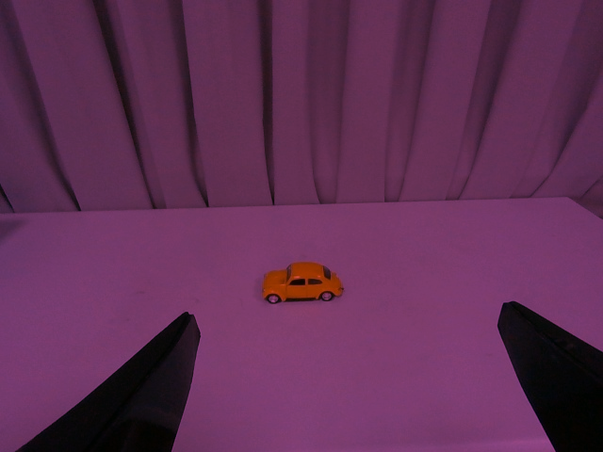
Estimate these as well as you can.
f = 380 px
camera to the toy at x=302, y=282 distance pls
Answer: 47.0cm
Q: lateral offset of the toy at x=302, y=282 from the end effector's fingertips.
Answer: Left 0.8cm
